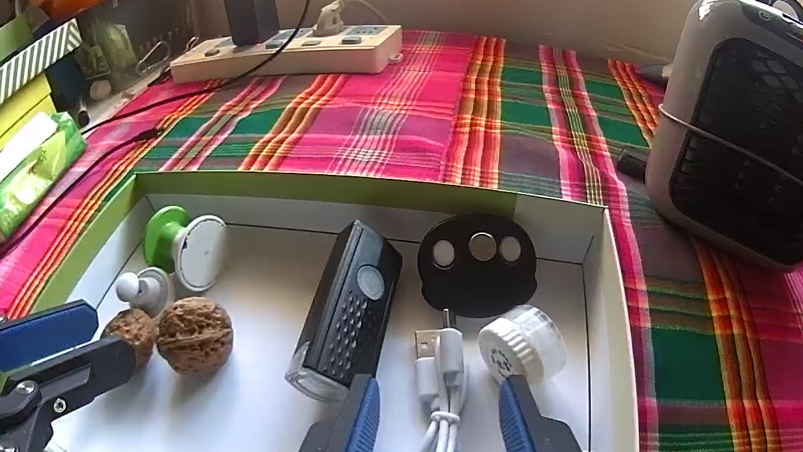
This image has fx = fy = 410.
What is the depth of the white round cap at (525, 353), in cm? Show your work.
Real size ≈ 2.5 cm
Opposite edges: (505, 313), (539, 382)
Apparent size = sqrt((539 - 505)^2 + (382 - 313)^2) = 77 px
Depth = focal length * real size / apparent size = 410 * 2.5 / 77 = 13.3 cm
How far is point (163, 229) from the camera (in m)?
0.156
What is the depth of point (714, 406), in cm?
13.4
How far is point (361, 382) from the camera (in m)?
0.107
